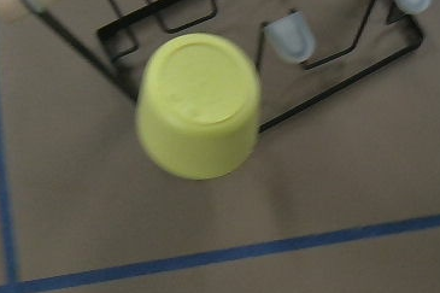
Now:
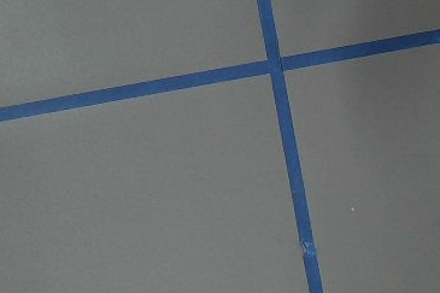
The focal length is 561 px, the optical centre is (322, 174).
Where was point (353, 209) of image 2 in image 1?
out of view
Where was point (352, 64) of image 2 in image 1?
[88, 290]
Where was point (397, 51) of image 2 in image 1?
[131, 278]
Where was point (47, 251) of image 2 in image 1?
out of view
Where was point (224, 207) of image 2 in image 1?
out of view
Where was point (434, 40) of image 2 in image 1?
[168, 268]
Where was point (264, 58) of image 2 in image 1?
[4, 283]
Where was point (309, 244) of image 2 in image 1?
out of view
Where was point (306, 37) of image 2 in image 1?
[46, 264]
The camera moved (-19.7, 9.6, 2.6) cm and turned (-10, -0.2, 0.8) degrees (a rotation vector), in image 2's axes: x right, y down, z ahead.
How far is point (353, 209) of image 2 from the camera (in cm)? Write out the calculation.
Match in image 1: out of view, so can't triangulate
Estimated depth ≈ 40.8 cm
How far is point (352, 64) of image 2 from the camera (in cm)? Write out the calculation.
Match in image 1: (88, 290)
Lens distortion: small
Without the rotation = (88, 290) rotated by (10, 0.2, -0.8) degrees = (96, 194)
Disparity in x = 96 − 352 = -256 px
Pixels from centre = 96 − 322 = -226 px
Depth = (focal length × move right − pixels from centre × move ahead) ÷ disparity = (561 × (-19.7) − (-226) × 2.6) ÷ (-256) = (-11051.7 − (-587.6)) ÷ (-256) = -10464.1 ÷ (-256) = 40.9 cm
